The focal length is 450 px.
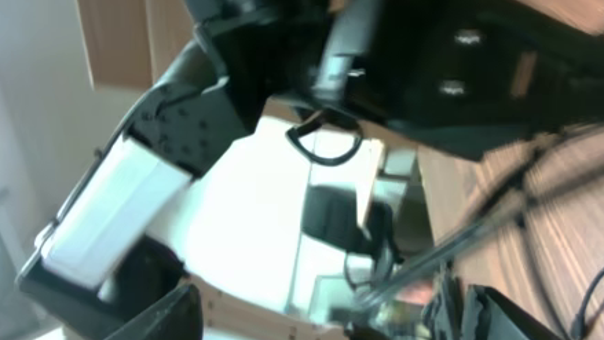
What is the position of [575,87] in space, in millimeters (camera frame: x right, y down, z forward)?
(92, -28, 140)

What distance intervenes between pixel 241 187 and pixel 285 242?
0.531 meters

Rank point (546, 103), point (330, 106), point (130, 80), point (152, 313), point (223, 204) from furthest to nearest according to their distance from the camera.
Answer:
point (223, 204) → point (130, 80) → point (330, 106) → point (546, 103) → point (152, 313)

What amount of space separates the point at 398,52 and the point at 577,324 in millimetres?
297

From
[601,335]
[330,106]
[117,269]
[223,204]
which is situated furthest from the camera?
[223,204]

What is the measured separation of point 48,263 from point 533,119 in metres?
0.374

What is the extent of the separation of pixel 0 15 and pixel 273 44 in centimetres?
265.7

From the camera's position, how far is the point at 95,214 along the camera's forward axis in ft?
1.103

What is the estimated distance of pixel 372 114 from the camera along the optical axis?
0.175 m

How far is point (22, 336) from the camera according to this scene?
3233 mm

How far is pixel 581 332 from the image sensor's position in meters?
0.332

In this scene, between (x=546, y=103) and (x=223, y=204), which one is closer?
(x=546, y=103)

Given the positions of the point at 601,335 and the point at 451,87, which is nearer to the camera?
the point at 451,87

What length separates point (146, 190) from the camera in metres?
0.310

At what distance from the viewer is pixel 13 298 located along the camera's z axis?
3.099 metres

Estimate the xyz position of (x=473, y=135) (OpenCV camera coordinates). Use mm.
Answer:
(66, -13, 165)

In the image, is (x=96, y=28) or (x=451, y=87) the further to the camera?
(x=96, y=28)

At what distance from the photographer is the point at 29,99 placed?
2594 millimetres

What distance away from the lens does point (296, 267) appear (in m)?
3.321

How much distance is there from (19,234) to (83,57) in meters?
1.337

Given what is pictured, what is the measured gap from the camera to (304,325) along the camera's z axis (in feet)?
1.623

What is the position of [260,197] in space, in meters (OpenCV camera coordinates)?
(-0.269, 0.180, 3.063)

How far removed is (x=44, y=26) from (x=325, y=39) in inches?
102.02
